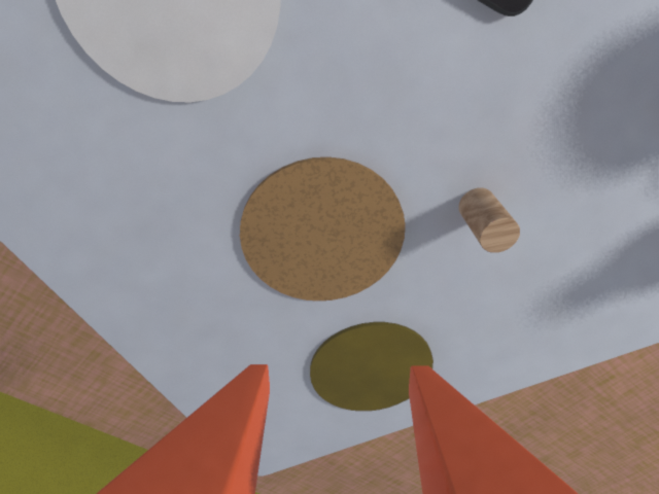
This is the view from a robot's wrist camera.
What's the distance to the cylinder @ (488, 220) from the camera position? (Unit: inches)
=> The depth is 9.8 inches.
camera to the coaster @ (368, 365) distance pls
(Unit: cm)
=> Its depth is about 35.1 centimetres.
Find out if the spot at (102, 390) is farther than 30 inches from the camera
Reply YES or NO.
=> NO.
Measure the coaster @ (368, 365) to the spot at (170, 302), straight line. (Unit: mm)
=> ~154 millimetres
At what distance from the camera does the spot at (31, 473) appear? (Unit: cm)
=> The spot at (31, 473) sits about 182.8 centimetres away.
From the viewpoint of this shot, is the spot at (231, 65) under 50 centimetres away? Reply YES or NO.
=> YES.
